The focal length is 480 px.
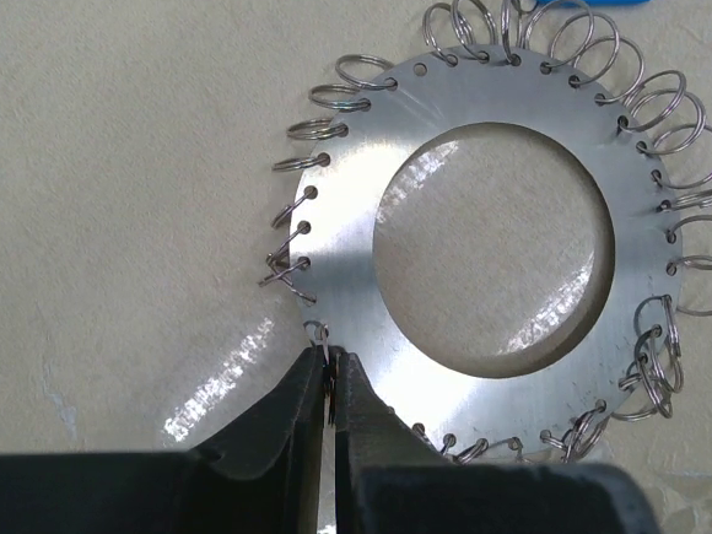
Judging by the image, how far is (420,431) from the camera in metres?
0.162

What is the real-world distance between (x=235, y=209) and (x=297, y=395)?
0.299ft

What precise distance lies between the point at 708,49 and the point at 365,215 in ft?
0.449

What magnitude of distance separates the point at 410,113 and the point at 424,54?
0.021 meters

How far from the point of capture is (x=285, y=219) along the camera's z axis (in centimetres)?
17.2

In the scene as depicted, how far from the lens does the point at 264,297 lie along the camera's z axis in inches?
6.85

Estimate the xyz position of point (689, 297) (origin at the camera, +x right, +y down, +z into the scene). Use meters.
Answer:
(0.123, 0.011, 0.174)

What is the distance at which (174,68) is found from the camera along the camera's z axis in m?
0.171

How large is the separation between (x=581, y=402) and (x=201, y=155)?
161mm

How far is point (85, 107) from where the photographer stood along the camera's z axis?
172 millimetres

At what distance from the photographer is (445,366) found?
0.174 metres

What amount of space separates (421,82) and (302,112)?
0.140 feet

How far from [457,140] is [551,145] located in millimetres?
34

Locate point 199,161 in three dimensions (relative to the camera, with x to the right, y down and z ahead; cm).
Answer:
(-5.6, -3.8, 17.3)

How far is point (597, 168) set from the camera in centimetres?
16.8

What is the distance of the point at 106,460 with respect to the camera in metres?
0.033

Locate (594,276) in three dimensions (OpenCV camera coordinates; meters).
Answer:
(0.087, 0.004, 0.173)

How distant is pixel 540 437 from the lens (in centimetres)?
16.5
